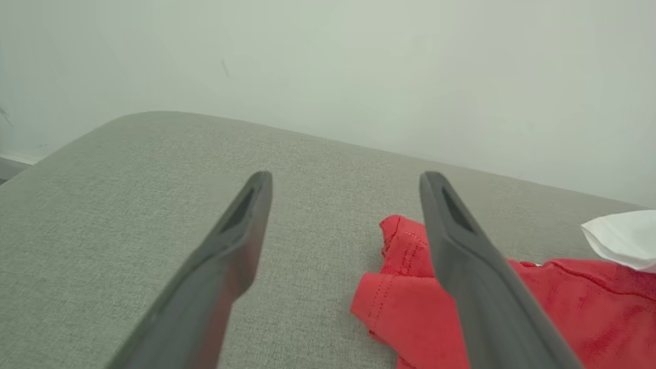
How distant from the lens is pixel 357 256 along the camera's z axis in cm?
29.2

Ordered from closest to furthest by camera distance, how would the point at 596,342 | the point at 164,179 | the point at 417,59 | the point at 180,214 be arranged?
1. the point at 596,342
2. the point at 180,214
3. the point at 164,179
4. the point at 417,59

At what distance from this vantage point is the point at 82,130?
70.1cm

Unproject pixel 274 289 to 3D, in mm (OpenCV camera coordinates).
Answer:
(-36, 69, 257)

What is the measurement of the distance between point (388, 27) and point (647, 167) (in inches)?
20.48

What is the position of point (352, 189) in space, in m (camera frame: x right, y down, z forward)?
(0.024, 0.004, 0.370)

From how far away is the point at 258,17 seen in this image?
22.33 inches

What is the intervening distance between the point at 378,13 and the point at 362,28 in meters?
0.033

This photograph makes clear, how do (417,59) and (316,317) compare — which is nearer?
(316,317)

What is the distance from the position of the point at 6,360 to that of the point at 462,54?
0.602 m

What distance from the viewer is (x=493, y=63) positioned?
1.851 ft

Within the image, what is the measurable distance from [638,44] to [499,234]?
17.72 inches

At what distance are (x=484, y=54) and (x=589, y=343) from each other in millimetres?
451

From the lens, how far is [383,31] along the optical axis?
55.8 centimetres

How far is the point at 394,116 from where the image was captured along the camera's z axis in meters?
0.625

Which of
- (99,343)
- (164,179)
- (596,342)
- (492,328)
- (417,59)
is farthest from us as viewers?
(417,59)

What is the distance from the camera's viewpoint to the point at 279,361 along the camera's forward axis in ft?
0.727

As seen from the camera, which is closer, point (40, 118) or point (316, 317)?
point (316, 317)

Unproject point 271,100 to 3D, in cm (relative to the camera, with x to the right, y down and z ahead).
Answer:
(-9.9, -14.5, 63.3)

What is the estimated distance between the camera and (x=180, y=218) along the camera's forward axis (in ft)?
0.989

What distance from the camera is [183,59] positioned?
0.613 m

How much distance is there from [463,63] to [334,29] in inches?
8.34

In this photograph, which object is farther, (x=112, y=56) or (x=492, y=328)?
(x=112, y=56)
